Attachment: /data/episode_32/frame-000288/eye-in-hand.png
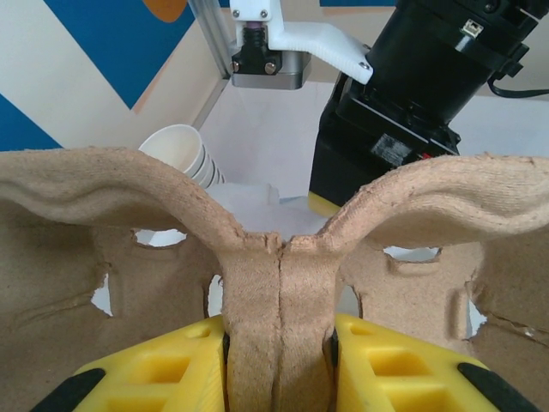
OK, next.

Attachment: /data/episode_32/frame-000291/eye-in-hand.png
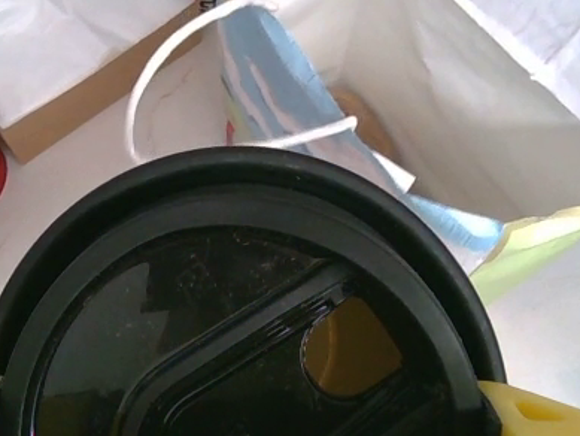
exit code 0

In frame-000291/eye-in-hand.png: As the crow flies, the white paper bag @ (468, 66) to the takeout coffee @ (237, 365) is 314 mm.
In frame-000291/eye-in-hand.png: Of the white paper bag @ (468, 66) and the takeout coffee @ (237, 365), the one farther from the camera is the white paper bag.
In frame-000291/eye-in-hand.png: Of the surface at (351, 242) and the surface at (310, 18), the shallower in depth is the surface at (351, 242).
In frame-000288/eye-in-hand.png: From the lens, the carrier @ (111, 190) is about 81 mm away.
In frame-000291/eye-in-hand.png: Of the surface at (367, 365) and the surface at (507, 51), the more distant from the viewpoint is the surface at (507, 51).
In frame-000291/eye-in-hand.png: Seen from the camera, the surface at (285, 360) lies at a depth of 91 mm.
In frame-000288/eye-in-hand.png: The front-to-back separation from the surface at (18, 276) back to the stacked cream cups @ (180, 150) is 310 mm.
